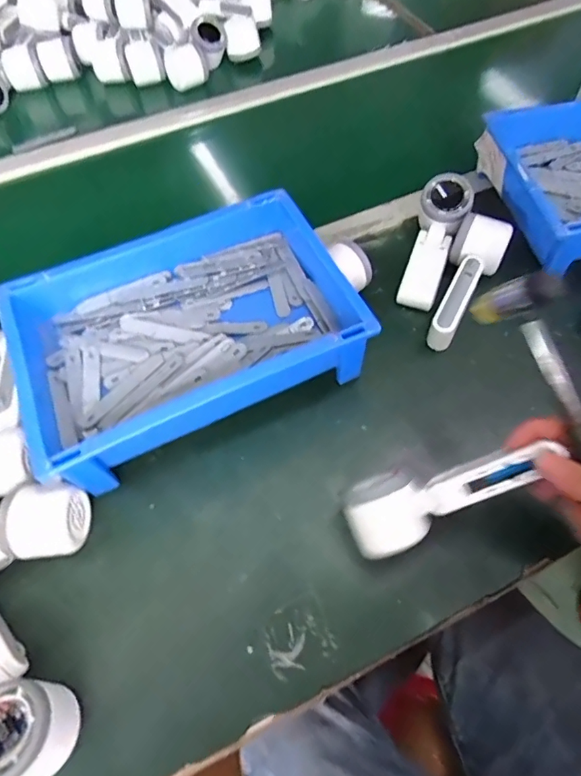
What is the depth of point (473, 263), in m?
0.498
